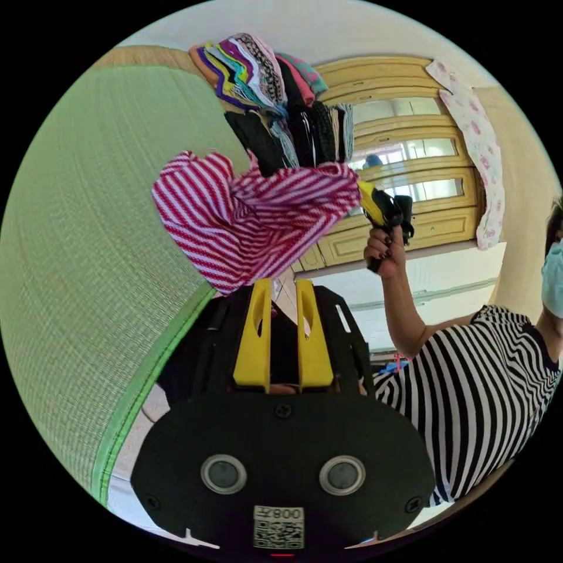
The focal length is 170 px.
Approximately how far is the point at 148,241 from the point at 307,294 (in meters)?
0.234

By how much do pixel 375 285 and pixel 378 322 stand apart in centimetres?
70.1

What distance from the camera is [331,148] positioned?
2.325ft

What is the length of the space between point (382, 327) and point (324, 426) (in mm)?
2513

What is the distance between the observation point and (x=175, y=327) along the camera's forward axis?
203mm

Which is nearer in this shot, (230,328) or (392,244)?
(230,328)

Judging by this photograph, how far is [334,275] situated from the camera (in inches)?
67.61

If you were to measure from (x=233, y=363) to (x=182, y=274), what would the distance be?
8.59 inches

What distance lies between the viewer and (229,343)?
75mm

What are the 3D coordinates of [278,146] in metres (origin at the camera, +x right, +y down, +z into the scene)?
(-0.034, -0.724, 0.678)

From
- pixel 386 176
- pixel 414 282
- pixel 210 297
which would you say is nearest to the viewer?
pixel 210 297

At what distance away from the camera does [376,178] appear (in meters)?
1.016

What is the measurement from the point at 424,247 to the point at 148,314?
1967 mm

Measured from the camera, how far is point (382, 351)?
2503 mm

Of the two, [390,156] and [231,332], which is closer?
[231,332]

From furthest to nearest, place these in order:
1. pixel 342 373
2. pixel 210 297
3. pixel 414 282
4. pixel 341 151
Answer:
pixel 414 282 > pixel 341 151 > pixel 210 297 > pixel 342 373

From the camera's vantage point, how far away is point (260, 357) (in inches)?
2.79

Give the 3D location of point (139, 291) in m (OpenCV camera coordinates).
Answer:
(-0.191, 0.007, 0.166)

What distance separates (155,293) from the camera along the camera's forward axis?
0.609 feet

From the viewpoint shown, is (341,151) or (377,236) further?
(341,151)

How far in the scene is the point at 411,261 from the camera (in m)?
1.341

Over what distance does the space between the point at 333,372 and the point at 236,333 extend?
0.167 feet

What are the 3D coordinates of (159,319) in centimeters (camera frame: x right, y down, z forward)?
(-17.2, 4.5, 18.4)
